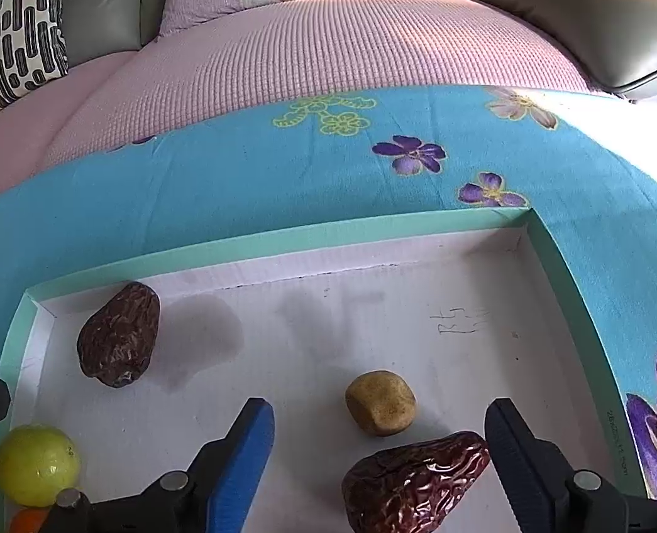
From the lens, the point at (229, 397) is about 0.157 metres away.
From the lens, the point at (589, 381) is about 0.122 metres away.
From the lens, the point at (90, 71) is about 0.636 metres away.
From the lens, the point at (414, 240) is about 0.178 metres away.
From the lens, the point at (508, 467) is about 0.080 metres away.
